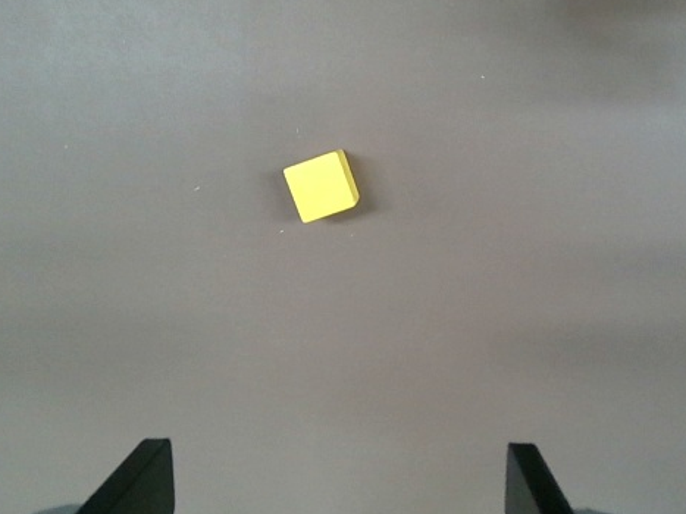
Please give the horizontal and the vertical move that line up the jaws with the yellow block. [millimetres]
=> left: 37, up: 79
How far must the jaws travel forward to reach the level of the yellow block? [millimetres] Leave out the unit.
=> 325
